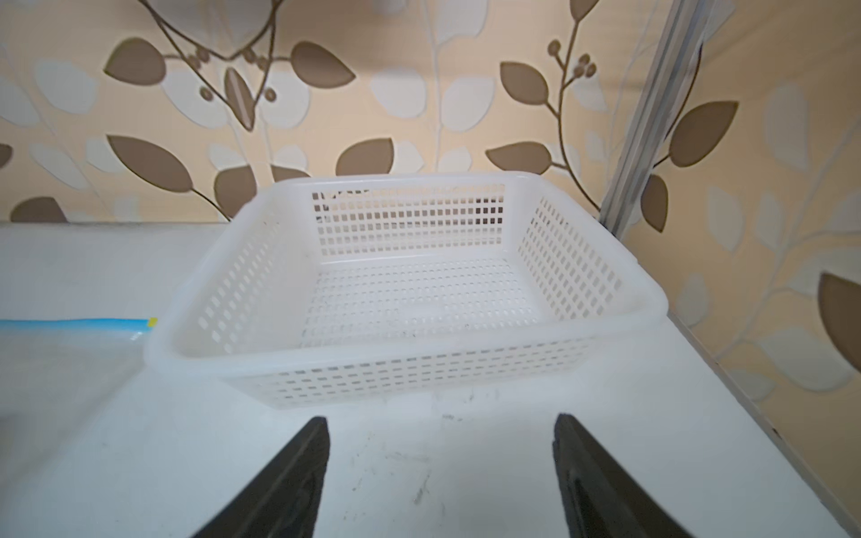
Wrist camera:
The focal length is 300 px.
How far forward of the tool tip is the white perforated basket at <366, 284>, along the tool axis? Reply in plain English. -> The white perforated basket at <366, 284> lies ahead of the gripper tips, along the gripper axis, by 10.5in.
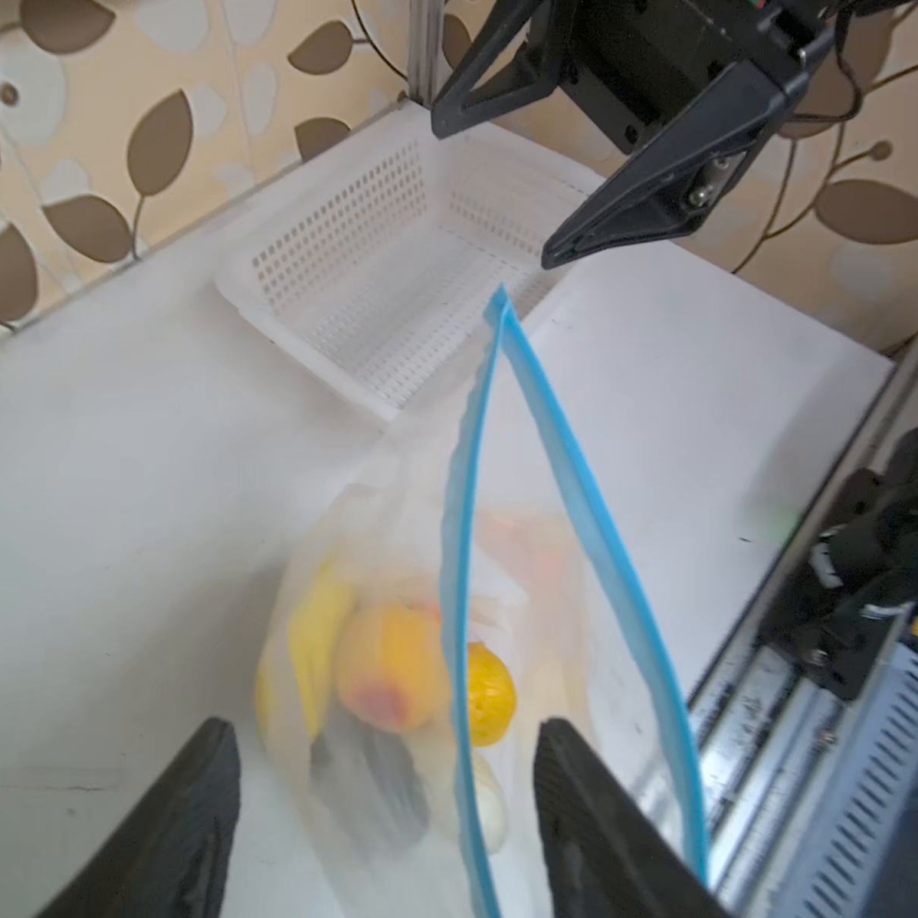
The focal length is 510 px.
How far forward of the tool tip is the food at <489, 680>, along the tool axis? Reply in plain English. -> The food at <489, 680> lies ahead of the gripper tips, along the gripper axis, by 5.9in.
